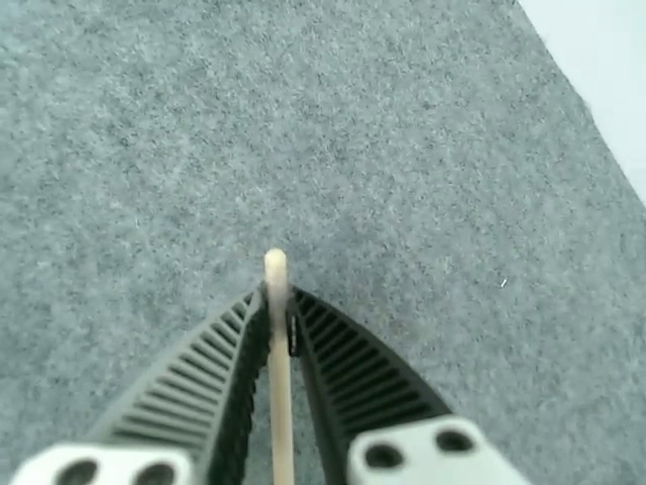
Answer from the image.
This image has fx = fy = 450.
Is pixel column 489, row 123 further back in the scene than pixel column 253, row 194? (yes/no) Yes.
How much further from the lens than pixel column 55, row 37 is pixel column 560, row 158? 4.7 inches.
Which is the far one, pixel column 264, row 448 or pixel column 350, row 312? Pixel column 350, row 312.
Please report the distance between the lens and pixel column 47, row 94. 6.2 inches.
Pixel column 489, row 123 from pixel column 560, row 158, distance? 2.3 inches.
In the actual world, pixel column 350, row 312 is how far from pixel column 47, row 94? 5.5 inches.
